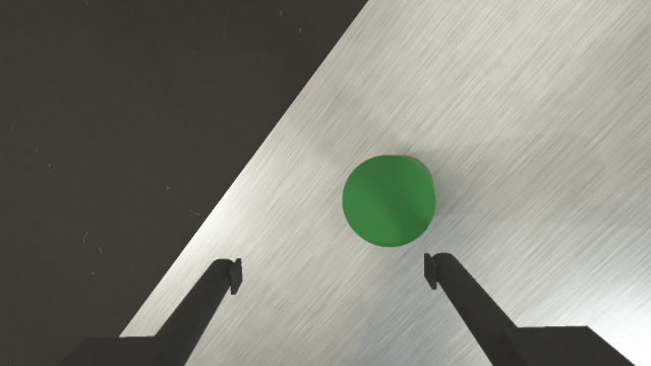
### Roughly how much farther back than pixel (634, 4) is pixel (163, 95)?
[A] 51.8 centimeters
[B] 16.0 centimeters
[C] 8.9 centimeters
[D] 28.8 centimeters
C

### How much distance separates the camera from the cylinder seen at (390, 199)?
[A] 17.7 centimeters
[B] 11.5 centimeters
A

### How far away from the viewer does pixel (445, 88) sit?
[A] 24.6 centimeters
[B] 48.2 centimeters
A

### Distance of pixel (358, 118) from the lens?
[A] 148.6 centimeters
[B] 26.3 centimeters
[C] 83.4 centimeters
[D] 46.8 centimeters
B

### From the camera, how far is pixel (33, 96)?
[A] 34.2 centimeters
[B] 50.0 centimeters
A

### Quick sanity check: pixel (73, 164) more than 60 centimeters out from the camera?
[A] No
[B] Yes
A

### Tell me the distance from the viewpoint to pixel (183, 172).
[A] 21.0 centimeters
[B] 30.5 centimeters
B

